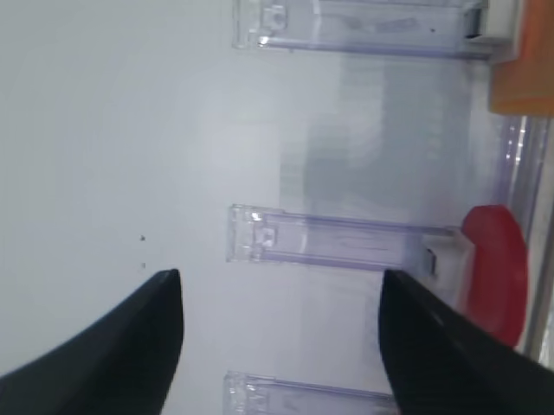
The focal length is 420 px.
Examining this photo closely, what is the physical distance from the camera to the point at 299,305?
29.7cm

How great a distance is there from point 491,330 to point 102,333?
7.39 inches

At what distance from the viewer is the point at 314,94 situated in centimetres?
26.7

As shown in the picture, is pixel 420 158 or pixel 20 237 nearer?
pixel 420 158

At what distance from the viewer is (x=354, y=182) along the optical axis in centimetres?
27.5

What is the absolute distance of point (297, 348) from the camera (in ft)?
0.996

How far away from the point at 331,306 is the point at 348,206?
0.073 metres

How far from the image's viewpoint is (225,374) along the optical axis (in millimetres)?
314

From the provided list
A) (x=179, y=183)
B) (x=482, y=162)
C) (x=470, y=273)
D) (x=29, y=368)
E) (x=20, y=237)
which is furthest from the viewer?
(x=20, y=237)

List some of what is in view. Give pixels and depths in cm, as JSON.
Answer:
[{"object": "standing red slice", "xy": [499, 269], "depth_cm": 20.2}]

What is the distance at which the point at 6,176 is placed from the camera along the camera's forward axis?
0.302 m

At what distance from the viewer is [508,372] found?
6.9cm

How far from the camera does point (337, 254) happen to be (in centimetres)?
28.6

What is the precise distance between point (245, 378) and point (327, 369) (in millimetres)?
61

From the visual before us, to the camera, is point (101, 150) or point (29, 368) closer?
point (29, 368)

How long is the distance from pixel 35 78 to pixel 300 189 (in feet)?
0.628

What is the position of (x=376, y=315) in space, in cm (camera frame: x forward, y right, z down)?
(29.1, 6.7, 8.7)

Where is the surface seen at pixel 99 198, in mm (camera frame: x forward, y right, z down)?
(297, -125, 7)
